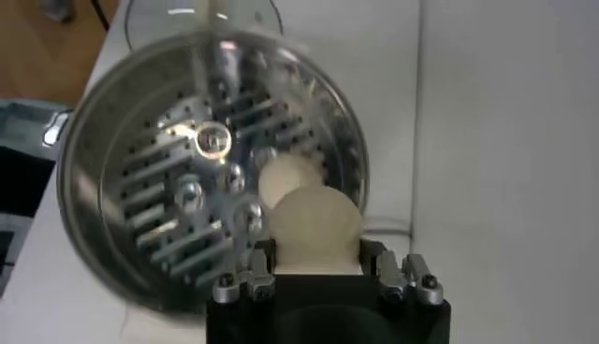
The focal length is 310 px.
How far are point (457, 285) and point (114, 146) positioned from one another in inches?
18.28

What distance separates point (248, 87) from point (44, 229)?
372 mm

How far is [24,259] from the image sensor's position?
1.434 feet

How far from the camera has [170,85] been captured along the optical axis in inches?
15.04

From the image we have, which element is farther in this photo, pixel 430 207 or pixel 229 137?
pixel 430 207

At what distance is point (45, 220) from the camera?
1.490 ft

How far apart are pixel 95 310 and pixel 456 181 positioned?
1.834 ft

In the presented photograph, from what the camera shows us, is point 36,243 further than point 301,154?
Yes

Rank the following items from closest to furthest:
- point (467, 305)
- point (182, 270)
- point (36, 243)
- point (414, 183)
1. point (182, 270)
2. point (467, 305)
3. point (36, 243)
4. point (414, 183)

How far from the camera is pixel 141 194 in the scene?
348 mm

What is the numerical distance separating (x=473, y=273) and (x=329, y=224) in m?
0.266

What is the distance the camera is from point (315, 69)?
13.71 inches

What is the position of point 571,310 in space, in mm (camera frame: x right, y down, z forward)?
(235, 120, 267)

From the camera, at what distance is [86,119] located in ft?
0.966

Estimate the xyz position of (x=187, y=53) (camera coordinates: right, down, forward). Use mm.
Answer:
(-131, -136, 347)

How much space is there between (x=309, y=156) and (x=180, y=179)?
0.522 feet

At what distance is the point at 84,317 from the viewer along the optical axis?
0.430 m

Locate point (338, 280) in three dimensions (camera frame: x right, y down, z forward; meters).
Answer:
(0.019, 0.057, 0.162)

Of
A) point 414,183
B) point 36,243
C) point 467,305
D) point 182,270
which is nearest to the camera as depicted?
point 182,270

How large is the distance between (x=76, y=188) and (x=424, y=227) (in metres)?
0.481

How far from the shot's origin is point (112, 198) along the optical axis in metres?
0.339

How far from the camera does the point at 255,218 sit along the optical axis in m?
0.362

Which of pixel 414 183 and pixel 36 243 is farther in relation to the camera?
pixel 414 183
